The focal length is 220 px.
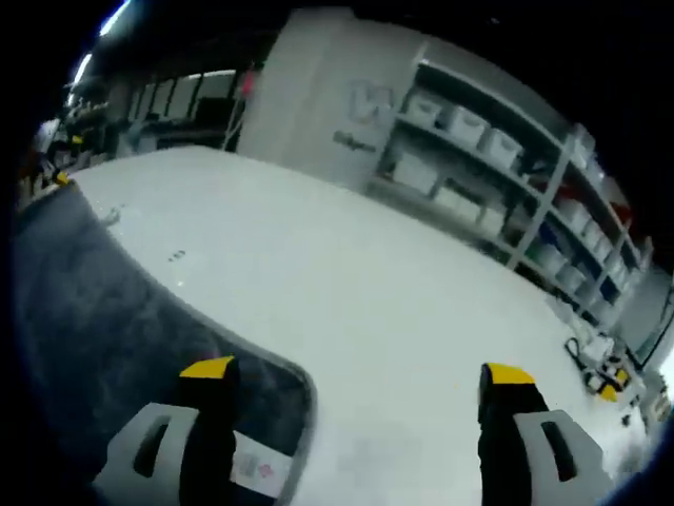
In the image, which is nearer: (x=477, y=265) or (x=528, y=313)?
(x=528, y=313)

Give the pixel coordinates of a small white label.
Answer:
(257, 463)

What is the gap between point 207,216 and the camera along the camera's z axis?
0.277 metres

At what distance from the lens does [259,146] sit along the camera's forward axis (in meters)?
2.113

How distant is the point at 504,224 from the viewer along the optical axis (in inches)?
81.19

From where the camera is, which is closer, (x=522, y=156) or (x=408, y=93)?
(x=408, y=93)

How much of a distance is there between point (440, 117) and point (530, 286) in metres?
1.561

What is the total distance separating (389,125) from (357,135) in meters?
0.723

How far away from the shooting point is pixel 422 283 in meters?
0.335

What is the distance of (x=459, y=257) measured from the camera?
0.528 m

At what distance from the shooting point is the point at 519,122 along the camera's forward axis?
122.7 cm

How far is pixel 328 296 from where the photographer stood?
0.766 ft

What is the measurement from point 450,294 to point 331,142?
2.260m

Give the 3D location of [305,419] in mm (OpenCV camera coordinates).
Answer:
(-28, 98, 113)

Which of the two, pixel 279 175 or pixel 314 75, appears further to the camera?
pixel 314 75

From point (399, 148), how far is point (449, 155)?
0.520 m

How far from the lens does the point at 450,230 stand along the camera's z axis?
2.221 meters

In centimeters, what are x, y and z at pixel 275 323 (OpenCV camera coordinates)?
(-6.5, 5.2, 17.9)
